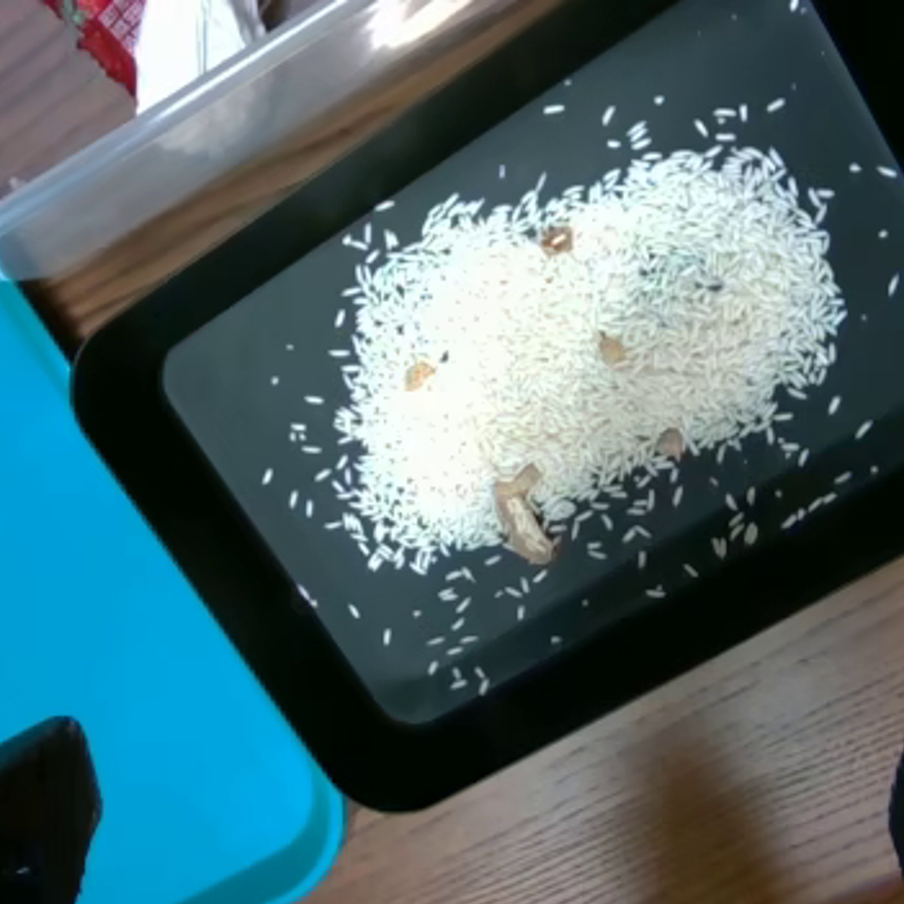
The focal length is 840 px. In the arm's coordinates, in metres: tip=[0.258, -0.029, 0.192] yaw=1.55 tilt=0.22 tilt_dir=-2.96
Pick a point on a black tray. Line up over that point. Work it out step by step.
Black tray: at (202, 369)
Where the gripper would land: (519, 441)
Gap right in the picture ≈ -0.112 m
Gap up in the picture ≈ 0.024 m
Picture right, in the arm's axes = (cos(yaw), sin(yaw)) = (cos(1.55), sin(1.55)) = (0.021, 1.000)
Picture up, in the arm's axes = (-sin(yaw), cos(yaw)) = (-1.000, 0.021)
Move = gap right × picture right + gap up × picture up = -0.112 × (0.021, 1.000) + 0.024 × (-1.000, 0.021) = (-0.026, -0.111) m
Goal = tip + move = (0.258, -0.029) + (-0.026, -0.111) = (0.232, -0.140) m
Length of the move = √((-0.026)² + (-0.111)²) = 0.114 m
Already lined up (within 0.02 m)? 0.114 ≥ 0.02, so no
